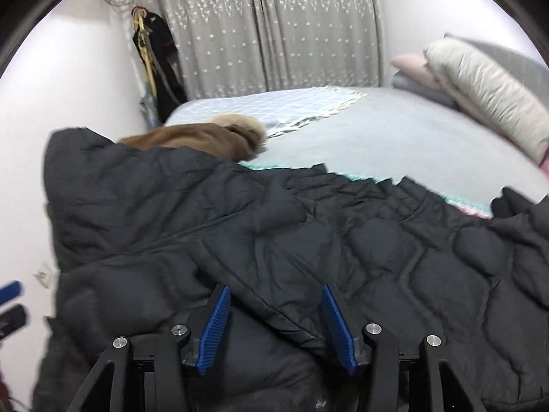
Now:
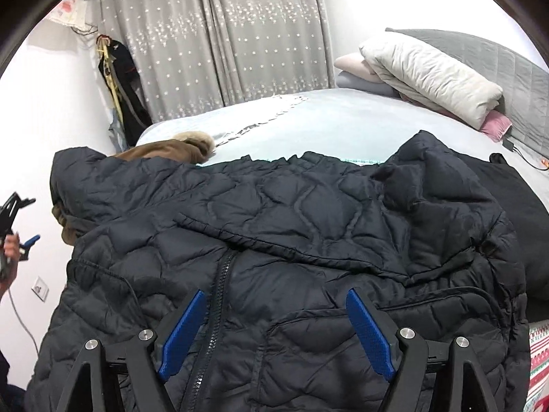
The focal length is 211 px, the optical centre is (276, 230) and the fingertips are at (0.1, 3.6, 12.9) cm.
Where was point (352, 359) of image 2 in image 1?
out of view
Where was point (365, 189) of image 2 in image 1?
[490, 256]
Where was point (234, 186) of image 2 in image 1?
[304, 219]
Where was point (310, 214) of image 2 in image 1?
[426, 297]
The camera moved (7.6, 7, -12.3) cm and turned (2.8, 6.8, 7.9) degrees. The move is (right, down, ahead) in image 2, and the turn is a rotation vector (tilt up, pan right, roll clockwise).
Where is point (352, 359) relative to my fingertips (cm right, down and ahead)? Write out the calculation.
Same point in image 1: out of view, so can't triangulate
Depth: about 13.5 cm
Right of the camera: about 6.0 cm
Down from the camera: about 10.1 cm
From the fingertips = (right, down, depth) - fingertips = (6.0, 10.1, 13.5) - (0.1, 3.6, 12.9) = (5.9, 6.5, 0.6) cm
Is that point where the fingertips would close? no
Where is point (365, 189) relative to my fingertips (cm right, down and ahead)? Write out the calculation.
Same point in image 1: (490, 256)
Lens distortion: too large to triangulate
Depth: about 27.6 cm
Right of the camera: about 12.6 cm
Down from the camera: about -5.7 cm
From the fingertips = (right, down, depth) - fingertips = (12.6, -5.7, 27.6) - (0.1, 3.6, 12.9) = (12.5, -9.3, 14.7) cm
Is that point where the fingertips would close? no
